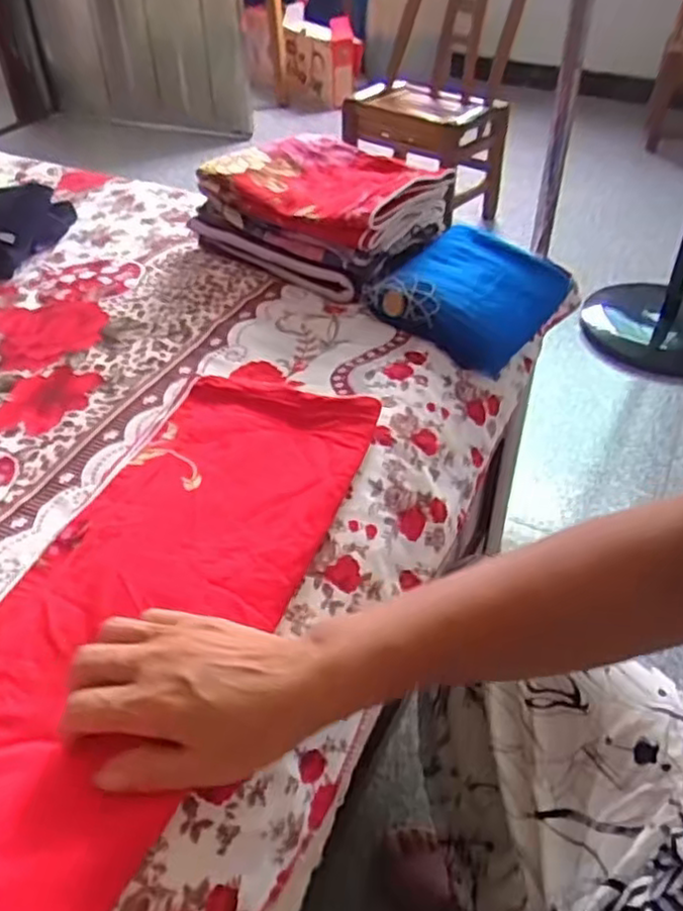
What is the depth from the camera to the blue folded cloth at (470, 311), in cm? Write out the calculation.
Edge pixels: (366, 302), (572, 282)
True span parallel to the image plane ≈ 19.3 cm
Span in the image = √((572 − 366)² + (302 − 282)²) = 207 px
Focal length ≈ 700 px
Distance from the camera = focal length × true span / span in the image = 700 × 19.3 / 207 = 65.3 cm
